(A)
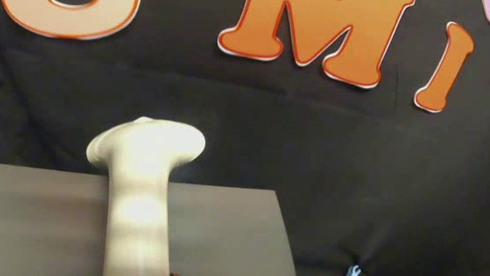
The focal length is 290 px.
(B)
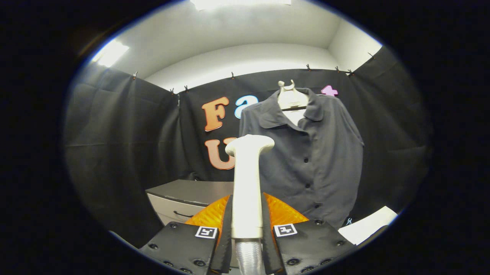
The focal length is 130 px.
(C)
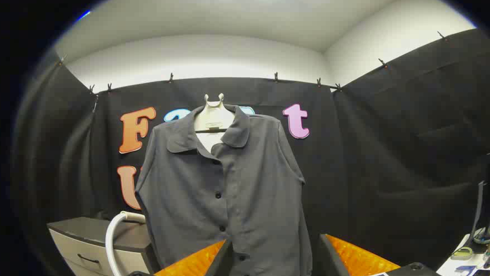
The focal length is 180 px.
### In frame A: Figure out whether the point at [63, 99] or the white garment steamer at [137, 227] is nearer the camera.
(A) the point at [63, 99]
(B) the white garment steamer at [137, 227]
B

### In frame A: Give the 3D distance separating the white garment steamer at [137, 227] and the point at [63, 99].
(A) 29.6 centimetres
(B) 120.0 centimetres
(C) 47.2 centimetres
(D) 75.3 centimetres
C

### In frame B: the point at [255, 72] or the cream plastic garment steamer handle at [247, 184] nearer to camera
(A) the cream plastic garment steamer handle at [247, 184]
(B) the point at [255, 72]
A

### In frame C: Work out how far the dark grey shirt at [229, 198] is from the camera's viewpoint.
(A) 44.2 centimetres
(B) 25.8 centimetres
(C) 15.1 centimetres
A

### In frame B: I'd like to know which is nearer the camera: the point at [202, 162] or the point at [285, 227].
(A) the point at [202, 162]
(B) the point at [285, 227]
B

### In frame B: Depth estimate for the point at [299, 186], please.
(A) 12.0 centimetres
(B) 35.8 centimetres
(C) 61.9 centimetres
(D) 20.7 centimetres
B

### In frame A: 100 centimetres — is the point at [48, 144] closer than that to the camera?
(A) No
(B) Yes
B

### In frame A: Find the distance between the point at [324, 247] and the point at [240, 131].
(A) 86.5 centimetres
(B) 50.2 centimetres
B

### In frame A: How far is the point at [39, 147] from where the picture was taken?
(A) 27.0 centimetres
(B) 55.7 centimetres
B

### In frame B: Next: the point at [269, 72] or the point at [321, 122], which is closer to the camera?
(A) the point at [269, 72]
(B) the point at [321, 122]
B

